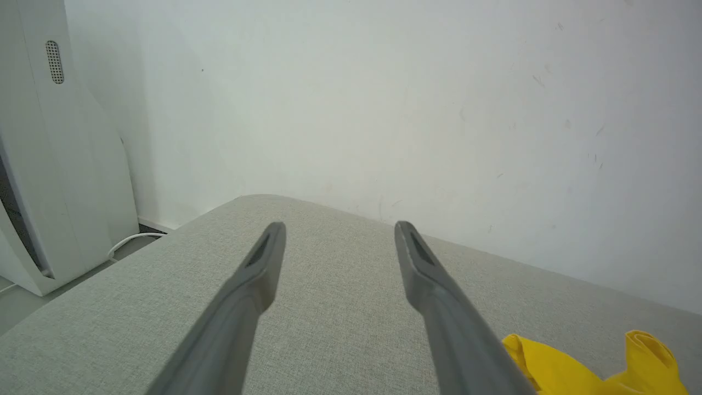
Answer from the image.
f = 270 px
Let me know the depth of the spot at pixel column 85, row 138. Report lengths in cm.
67.0 cm
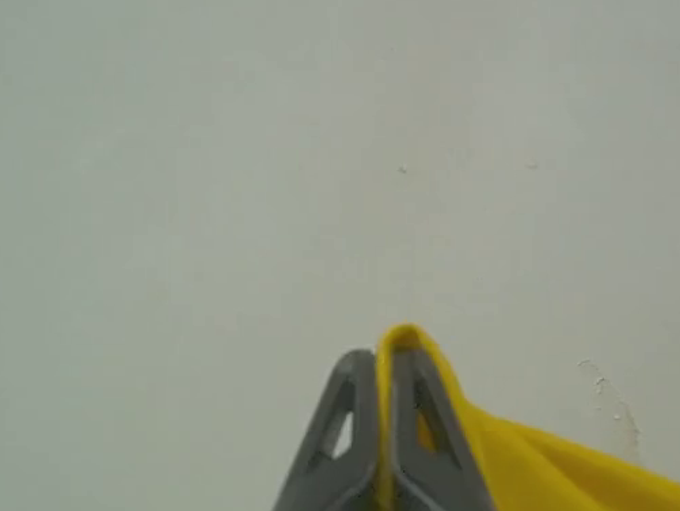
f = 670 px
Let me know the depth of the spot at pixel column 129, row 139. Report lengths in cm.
38.6 cm
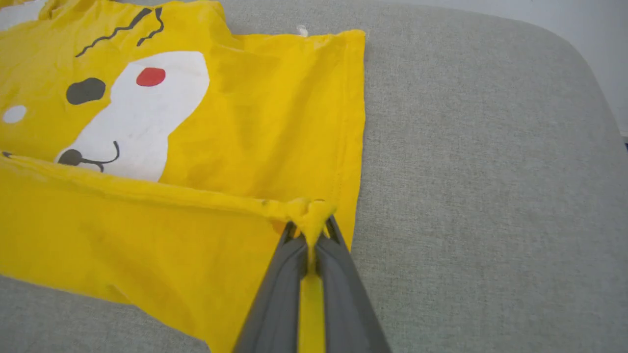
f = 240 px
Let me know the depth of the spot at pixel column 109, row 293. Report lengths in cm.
13.8 cm
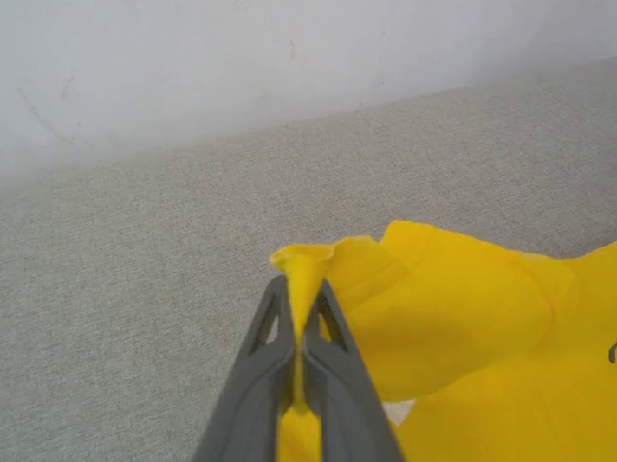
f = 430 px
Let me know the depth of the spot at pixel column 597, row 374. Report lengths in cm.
22.3 cm
